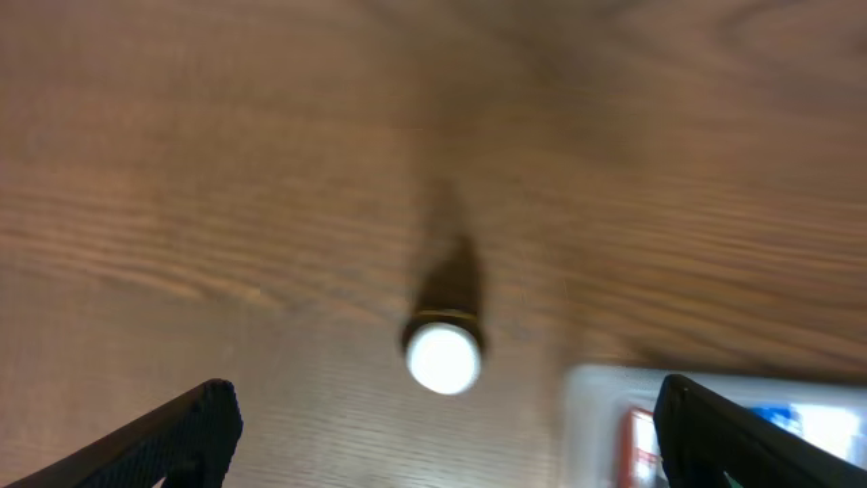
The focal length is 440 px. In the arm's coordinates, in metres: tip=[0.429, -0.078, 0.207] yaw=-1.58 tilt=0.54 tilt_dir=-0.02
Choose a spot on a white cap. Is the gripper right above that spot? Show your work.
White cap: pixel (443, 354)
Going straight down, the gripper lands at: (432, 338)
Offset right in the image ≈ 0.005 m
Offset up in the image ≈ -0.007 m
Image right, in the arm's axes = (cos(yaw), sin(yaw)) = (cos(-1.58), sin(-1.58)) = (-0.009, -1.000)
Image up, in the arm's axes = (-sin(yaw), cos(yaw)) = (1.000, -0.009)
Move = offset right * image right + offset up * image up = 0.005 * (-0.009, -1.000) + (-0.007) * (1.000, -0.009) = (-0.007, -0.005) m
Target = tip + move = (0.429, -0.078) + (-0.007, -0.005) = (0.422, -0.083) m
Distance to move = sqrt((-0.007)^2 + (-0.005)^2) = 0.009 m
Lined up (within 0.02 m)? 0.009 < 0.02, so yes
